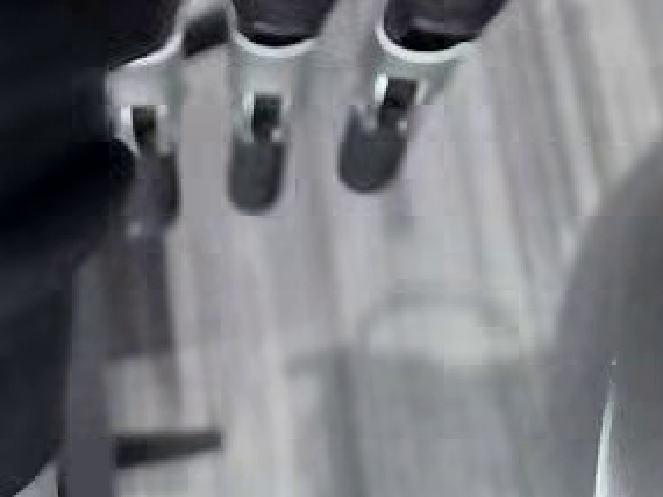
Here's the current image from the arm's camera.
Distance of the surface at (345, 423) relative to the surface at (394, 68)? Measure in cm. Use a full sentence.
A straight line from the surface at (394, 68) to the surface at (345, 423) would be 51.1 centimeters long.
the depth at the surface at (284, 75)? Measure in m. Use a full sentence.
Measured from the camera, the surface at (284, 75) is 0.133 meters away.
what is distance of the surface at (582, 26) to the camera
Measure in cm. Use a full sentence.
The estimated depth of the surface at (582, 26) from the camera is 61.6 centimeters.
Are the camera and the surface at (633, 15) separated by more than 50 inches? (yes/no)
No.
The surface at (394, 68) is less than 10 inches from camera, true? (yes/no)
Yes.
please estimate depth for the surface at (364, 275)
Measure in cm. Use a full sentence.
The camera is separated from the surface at (364, 275) by 62.9 centimeters.
